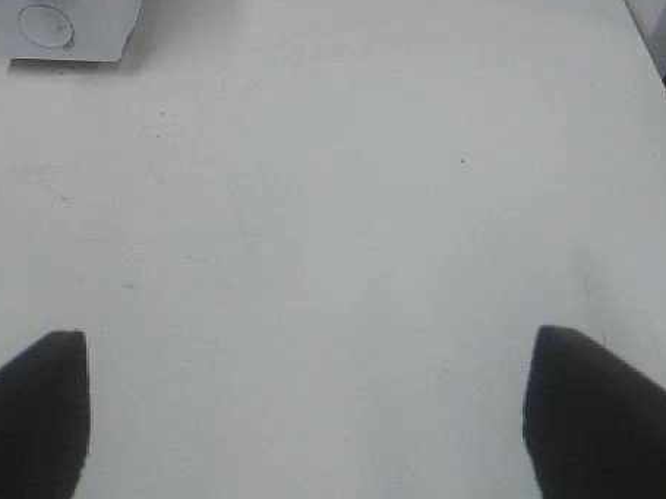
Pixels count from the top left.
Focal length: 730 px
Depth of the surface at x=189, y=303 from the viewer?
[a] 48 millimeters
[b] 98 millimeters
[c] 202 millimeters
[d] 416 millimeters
d
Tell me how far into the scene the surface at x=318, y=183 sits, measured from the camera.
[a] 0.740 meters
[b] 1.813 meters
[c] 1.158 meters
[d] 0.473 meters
d
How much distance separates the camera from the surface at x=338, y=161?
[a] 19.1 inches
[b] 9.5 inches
a
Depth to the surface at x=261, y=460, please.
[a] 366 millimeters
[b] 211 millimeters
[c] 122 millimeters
a
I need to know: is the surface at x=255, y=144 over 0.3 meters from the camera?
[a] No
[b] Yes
b
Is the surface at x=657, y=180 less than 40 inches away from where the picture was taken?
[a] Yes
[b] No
a
